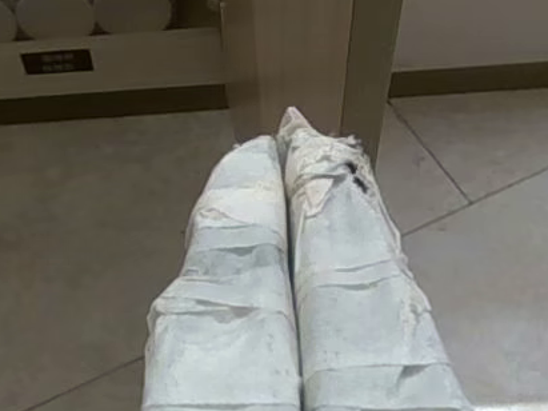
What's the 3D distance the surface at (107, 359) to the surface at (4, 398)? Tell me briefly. Roughly 9.6 cm.
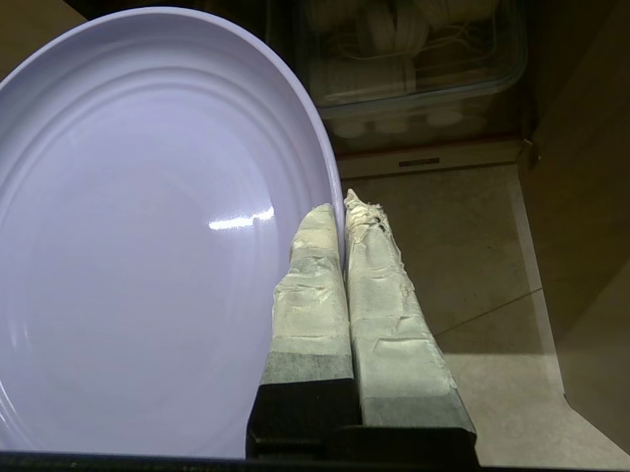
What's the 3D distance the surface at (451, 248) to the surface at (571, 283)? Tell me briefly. Roughly 26.0 cm.
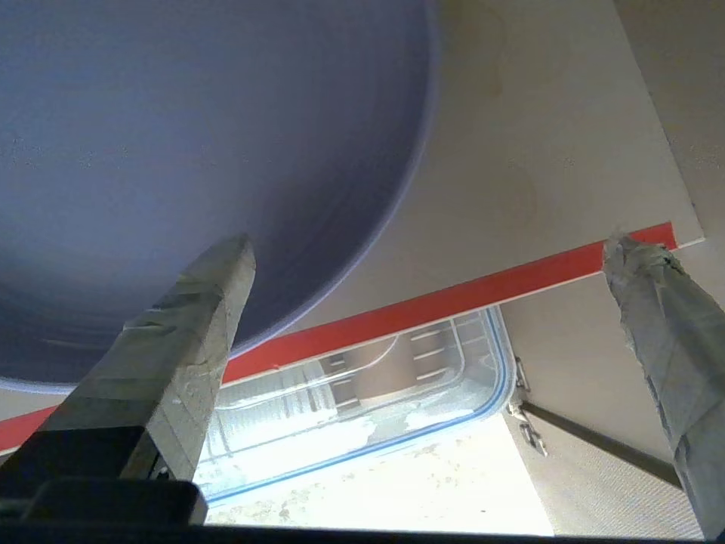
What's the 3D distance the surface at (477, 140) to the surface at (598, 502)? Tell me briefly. Roughly 29.4 cm.
